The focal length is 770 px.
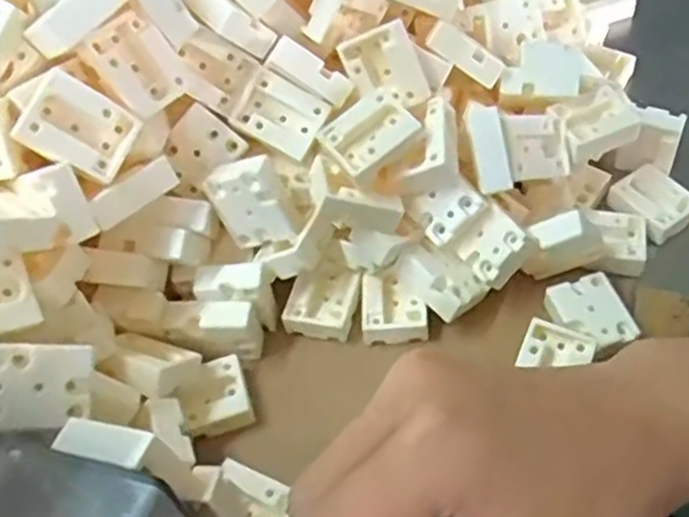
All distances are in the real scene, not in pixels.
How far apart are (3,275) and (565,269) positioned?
22.1 centimetres

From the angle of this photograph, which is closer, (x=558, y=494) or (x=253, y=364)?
(x=558, y=494)

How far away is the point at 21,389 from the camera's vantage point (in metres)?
0.26

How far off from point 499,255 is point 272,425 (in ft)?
0.38

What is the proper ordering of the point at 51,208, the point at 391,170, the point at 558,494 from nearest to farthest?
the point at 558,494, the point at 51,208, the point at 391,170

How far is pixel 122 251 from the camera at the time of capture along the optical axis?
1.028ft

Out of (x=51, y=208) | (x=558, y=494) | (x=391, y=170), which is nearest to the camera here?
(x=558, y=494)

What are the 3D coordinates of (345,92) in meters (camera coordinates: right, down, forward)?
(0.001, -0.070, 0.326)

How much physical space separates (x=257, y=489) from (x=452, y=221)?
0.13 metres

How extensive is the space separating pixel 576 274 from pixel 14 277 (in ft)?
0.73

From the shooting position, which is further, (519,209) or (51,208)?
(519,209)

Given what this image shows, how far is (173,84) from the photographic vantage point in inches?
12.06

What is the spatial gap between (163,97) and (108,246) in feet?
0.20

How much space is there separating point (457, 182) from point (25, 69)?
168 mm

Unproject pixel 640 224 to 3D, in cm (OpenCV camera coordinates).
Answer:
(13.8, -1.6, 34.7)

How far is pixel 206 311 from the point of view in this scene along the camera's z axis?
0.32 m

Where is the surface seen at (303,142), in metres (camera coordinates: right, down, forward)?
(-0.017, -0.050, 0.335)

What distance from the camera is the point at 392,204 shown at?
314mm

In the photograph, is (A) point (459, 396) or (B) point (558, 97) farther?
(B) point (558, 97)

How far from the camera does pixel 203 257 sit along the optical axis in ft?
1.08

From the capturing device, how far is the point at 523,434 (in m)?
0.20

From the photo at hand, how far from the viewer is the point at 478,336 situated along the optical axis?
0.33m

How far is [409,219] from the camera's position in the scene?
33.3 centimetres
